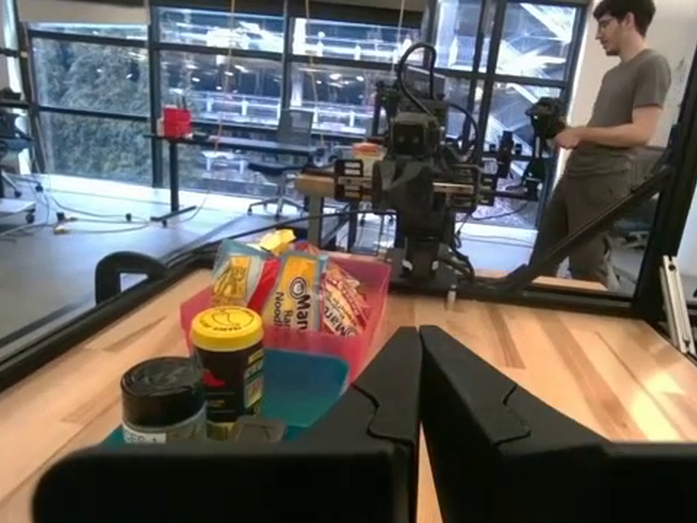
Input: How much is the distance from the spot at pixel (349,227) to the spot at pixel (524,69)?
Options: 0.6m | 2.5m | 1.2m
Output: 2.5m
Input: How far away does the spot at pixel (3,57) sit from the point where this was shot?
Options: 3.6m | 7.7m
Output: 3.6m
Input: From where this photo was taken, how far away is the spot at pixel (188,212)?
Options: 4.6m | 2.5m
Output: 4.6m
